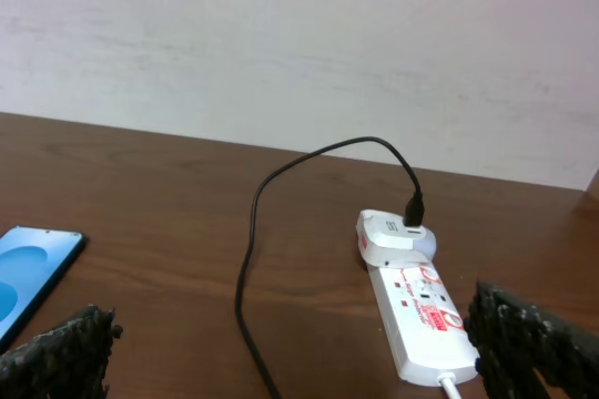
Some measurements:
- the phone depth along approach from fingertips: 6 inches.
- closer to TCP (the charger/the socket): The socket.
- the phone horizontal side vs hand: Left.
